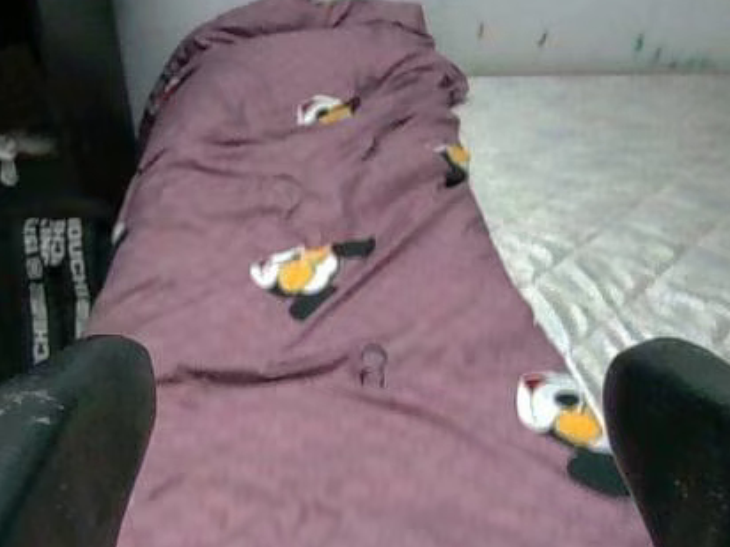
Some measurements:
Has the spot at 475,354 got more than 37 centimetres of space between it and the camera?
Yes.
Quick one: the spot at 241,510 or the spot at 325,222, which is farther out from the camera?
The spot at 325,222.
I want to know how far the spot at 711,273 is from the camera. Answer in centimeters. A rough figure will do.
Approximately 80 centimetres.
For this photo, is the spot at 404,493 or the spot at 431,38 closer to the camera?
The spot at 404,493.
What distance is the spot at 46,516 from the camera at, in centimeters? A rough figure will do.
Approximately 6 centimetres.
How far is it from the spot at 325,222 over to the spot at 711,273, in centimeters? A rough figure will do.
Approximately 43 centimetres.
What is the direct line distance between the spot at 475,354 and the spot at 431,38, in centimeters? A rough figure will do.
Approximately 84 centimetres.
